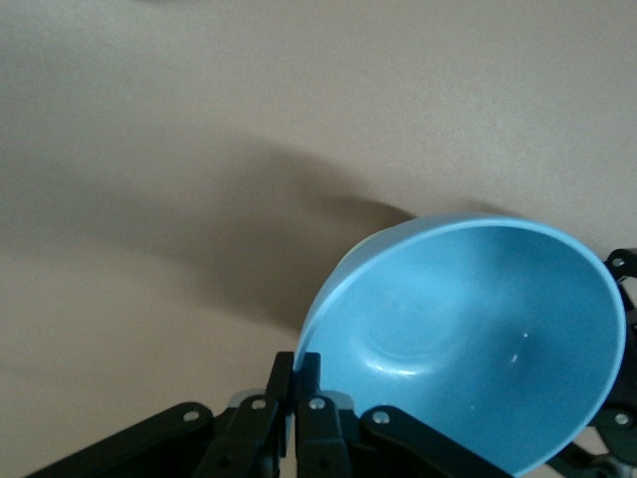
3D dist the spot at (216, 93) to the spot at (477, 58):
7 inches
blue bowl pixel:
(478, 339)
